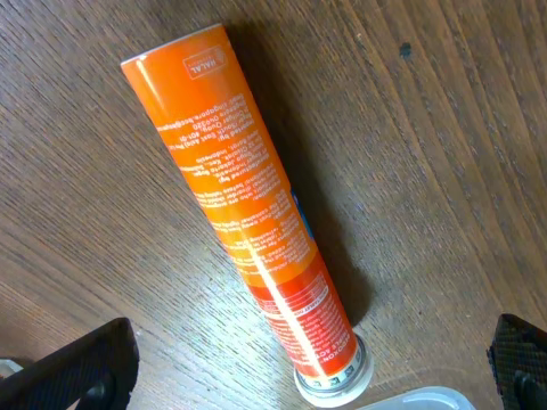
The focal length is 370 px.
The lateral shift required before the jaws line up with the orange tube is 3.0 centimeters left.
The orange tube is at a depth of 8.8 centimeters.
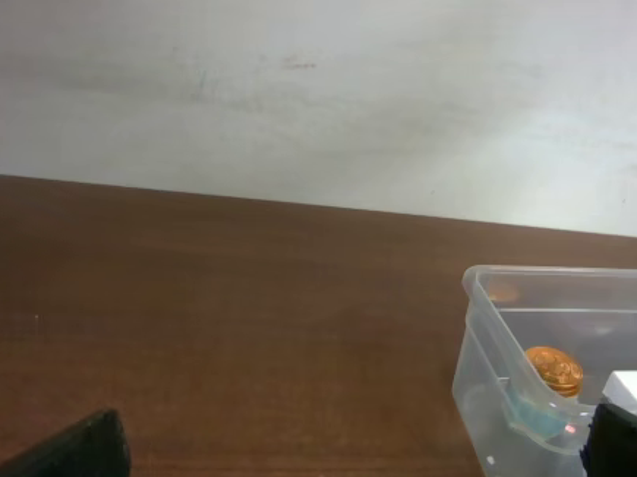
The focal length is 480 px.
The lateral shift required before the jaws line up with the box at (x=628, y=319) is 20.8 centimeters right.
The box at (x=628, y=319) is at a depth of 36.7 centimeters.
